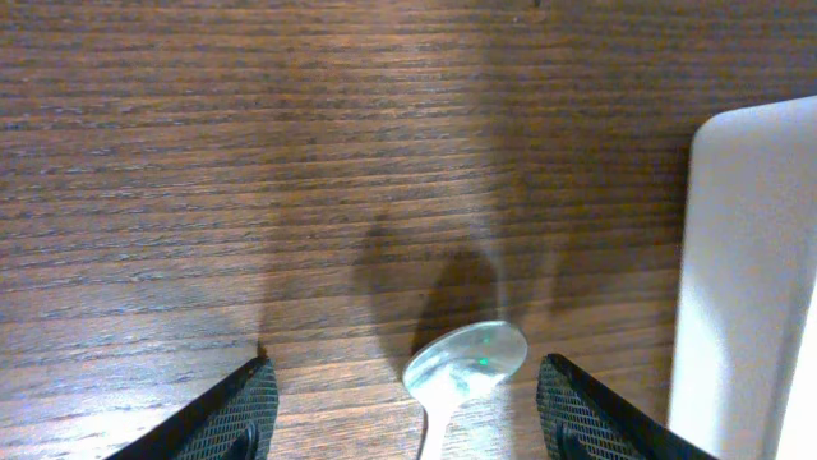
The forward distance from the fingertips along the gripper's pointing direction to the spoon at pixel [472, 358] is 0.3 inches.
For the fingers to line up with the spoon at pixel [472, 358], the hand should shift 0.7 inches to the right.
